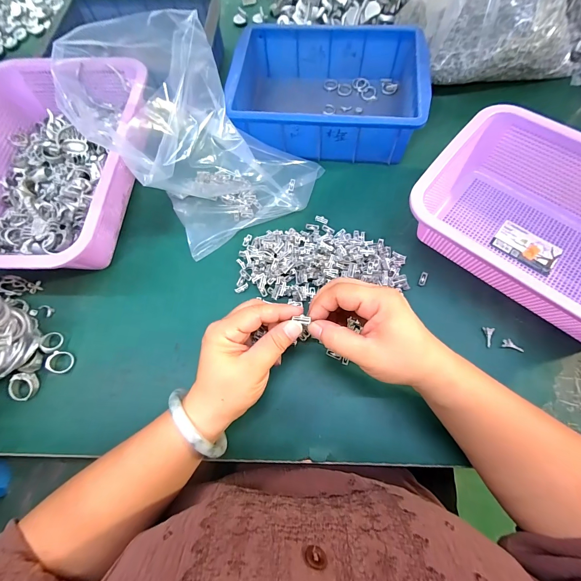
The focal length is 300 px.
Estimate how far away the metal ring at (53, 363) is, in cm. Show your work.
Opposite edges: (44, 362), (74, 362)
True size ≈ 3.3 cm
Apparent size = 74 - 44 = 30 px
Depth = focal length · true size / apparent size = 300 · 3.3 / 30 = 33.0 cm
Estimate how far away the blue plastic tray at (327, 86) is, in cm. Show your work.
Opposite edges: (224, 93), (431, 95)
True size ≈ 28.1 cm
Apparent size = √((431 - 224)² + (95 - 93)²) = 207 px
Depth = focal length · true size / apparent size = 300 · 28.1 / 207 = 40.7 cm
